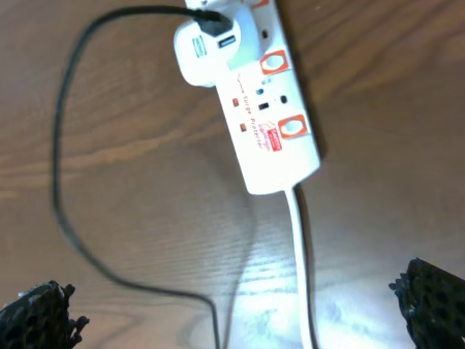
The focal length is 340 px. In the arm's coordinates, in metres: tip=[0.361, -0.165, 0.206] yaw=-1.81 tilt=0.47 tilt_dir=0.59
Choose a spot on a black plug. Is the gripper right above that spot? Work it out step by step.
Black plug: at (216, 24)
Going straight down, the gripper lands at: (309, 188)
Gap right in the picture ≈ -0.060 m
Gap up in the picture ≈ 0.126 m
Picture right, in the arm's axes = (cos(yaw), sin(yaw)) = (cos(-1.81), sin(-1.81)) = (-0.237, -0.972)
Picture up, in the arm's axes = (-sin(yaw), cos(yaw)) = (0.972, -0.237)
Move = gap right × picture right + gap up × picture up = -0.060 × (-0.237, -0.972) + 0.126 × (0.972, -0.237) = (0.137, 0.028) m
Target = tip + move = (0.361, -0.165) + (0.137, 0.028) = (0.498, -0.137) m
Length of the move = √(0.137² + 0.028²) = 0.140 m
Lined up (within 0.02 m)? 0.140 ≥ 0.02, so no
